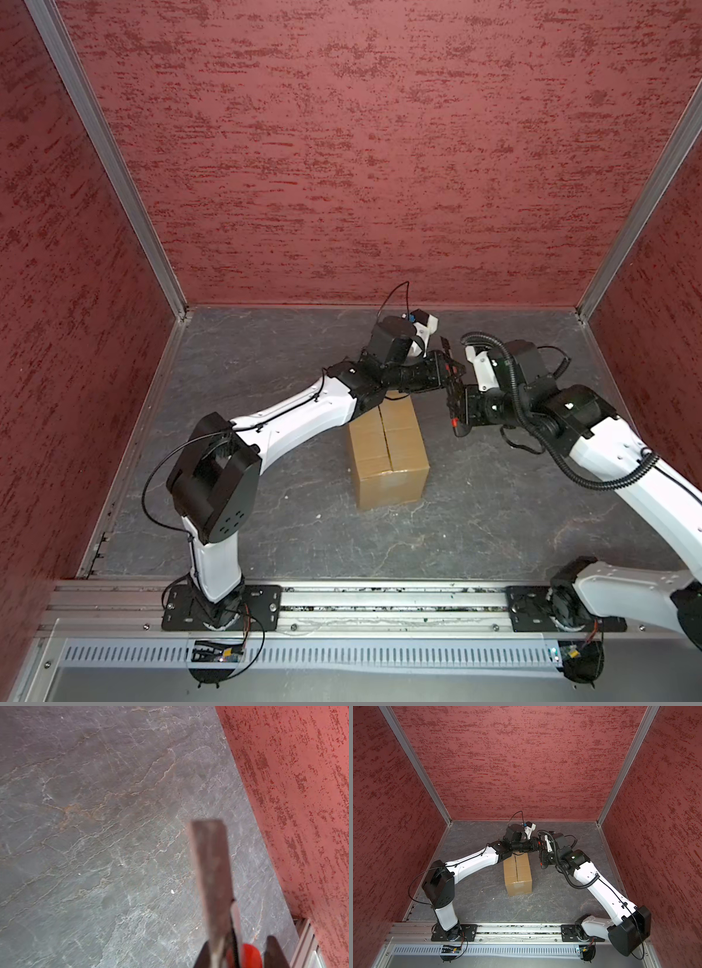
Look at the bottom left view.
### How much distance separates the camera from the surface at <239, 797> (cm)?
52.1 centimetres

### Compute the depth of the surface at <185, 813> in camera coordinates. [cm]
41.8 centimetres

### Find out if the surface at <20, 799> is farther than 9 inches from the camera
Yes

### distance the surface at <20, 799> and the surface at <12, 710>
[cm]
8.8 centimetres

